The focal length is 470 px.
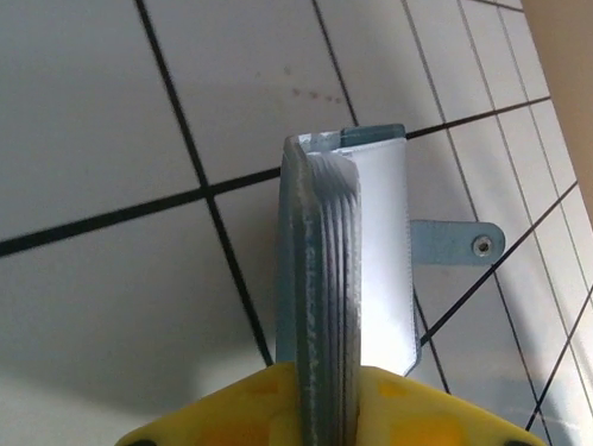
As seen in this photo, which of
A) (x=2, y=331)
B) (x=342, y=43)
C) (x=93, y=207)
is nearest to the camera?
(x=2, y=331)

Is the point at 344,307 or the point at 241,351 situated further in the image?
the point at 241,351

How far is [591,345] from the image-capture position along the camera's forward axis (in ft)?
1.401

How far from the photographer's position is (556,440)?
1.066 feet

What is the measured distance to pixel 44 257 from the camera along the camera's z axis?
121 millimetres

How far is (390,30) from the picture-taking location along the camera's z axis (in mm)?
279

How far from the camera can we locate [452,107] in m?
0.318

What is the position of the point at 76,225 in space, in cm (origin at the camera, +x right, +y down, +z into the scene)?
(-5.9, 0.1, 12.8)

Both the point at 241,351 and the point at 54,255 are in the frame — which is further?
the point at 241,351

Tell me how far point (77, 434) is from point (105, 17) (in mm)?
121

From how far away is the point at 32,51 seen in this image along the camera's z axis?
0.426ft

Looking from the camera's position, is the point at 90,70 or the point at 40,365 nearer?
the point at 40,365

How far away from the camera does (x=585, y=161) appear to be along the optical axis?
555 mm

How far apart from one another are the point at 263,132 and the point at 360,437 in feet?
0.456

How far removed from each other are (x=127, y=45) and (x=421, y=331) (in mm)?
181

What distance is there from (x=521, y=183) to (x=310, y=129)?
25.3 cm

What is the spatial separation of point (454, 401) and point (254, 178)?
0.391ft

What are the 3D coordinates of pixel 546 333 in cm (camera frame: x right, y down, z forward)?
(19.2, 8.5, 35.4)

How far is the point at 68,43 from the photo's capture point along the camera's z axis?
0.138 metres

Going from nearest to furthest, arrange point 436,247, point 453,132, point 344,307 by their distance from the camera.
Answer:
point 344,307, point 436,247, point 453,132

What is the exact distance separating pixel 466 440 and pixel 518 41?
0.504m

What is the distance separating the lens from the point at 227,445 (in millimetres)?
72

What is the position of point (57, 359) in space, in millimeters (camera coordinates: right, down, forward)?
(-59, 34, 118)
